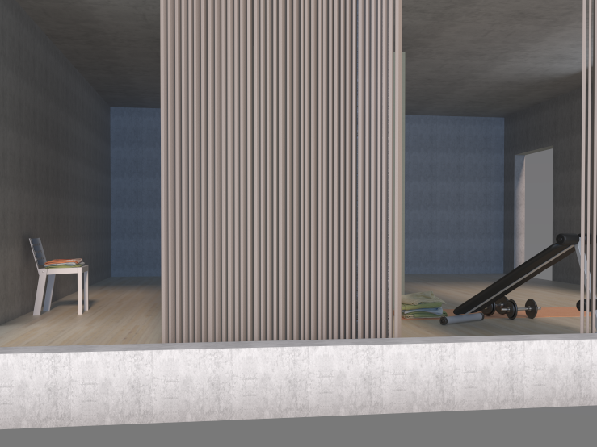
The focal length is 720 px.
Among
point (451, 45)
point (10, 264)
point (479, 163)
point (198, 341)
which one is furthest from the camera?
point (479, 163)

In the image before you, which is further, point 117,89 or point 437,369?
point 117,89

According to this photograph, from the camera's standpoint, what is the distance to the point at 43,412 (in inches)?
118

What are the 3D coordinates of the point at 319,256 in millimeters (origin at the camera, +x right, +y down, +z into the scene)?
(99, 157, 3345)

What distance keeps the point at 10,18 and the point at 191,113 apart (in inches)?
148

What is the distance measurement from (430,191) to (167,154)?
31.5ft

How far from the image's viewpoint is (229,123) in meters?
3.30

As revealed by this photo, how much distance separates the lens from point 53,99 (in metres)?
7.84

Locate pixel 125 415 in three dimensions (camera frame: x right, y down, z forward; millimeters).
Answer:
(-728, 810, 3040)

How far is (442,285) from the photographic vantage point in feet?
32.4

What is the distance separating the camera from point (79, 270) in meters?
6.59

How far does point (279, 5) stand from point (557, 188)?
8242 mm

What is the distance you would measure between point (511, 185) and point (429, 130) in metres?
1.72

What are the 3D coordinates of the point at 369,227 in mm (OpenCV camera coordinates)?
(339, 18, 3403)

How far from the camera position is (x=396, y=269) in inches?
133

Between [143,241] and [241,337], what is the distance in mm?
8905

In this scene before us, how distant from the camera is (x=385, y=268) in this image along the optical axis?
3.40 meters

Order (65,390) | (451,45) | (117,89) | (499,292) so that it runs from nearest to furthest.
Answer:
(65,390)
(499,292)
(451,45)
(117,89)

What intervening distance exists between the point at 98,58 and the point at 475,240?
7.12 m

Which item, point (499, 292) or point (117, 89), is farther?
point (117, 89)

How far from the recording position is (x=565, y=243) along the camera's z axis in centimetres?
488

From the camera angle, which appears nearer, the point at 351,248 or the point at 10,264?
the point at 351,248

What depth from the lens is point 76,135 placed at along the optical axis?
29.7 feet
